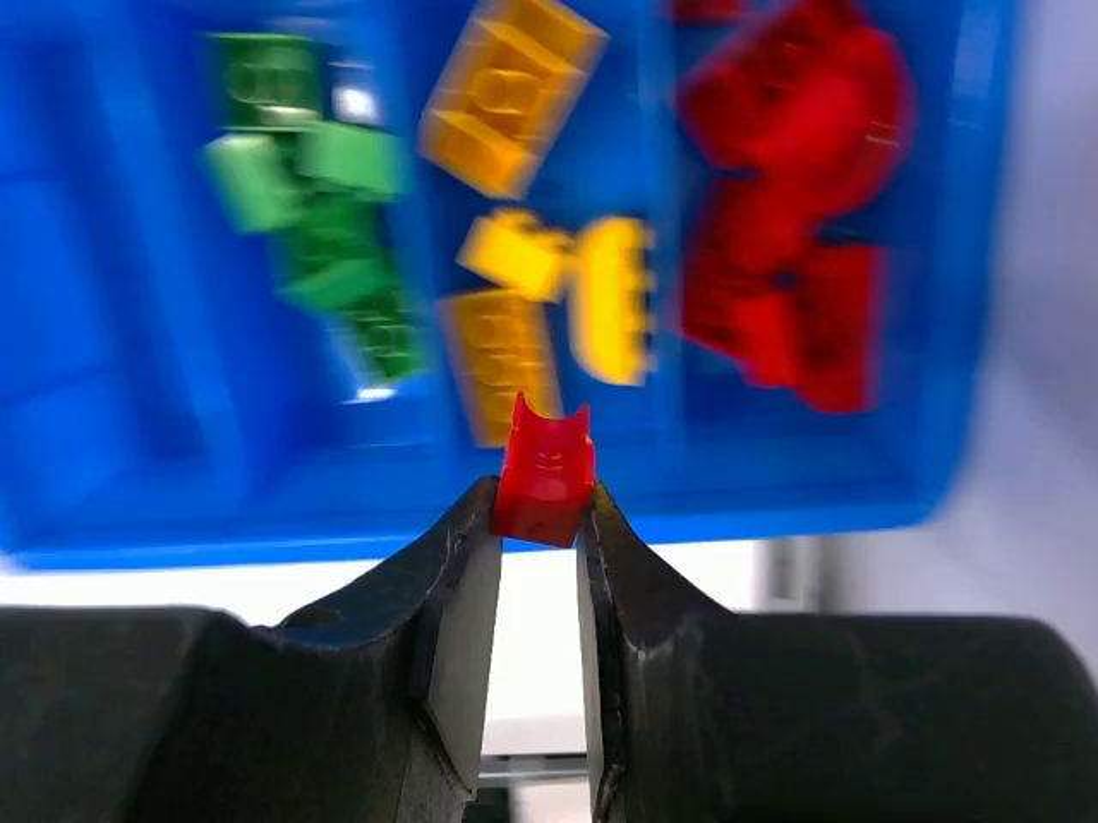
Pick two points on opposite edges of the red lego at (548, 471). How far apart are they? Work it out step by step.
True span ≈ 1.8 cm
Opposite edges: (505, 463), (594, 480)
Span in the image = √((594 - 505)² + (480 - 463)²) = 91 px
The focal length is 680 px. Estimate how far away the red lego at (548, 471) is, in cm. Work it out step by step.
Depth = focal length × true span / span in the image = 680 × 1.8 / 91 = 13.5 cm
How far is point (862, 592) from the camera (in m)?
0.318
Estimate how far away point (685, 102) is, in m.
0.230
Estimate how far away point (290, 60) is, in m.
0.236
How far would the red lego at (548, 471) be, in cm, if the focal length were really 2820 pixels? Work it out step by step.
Depth = focal length × true span / span in the image = 2820 × 1.8 / 91 = 55.8 cm
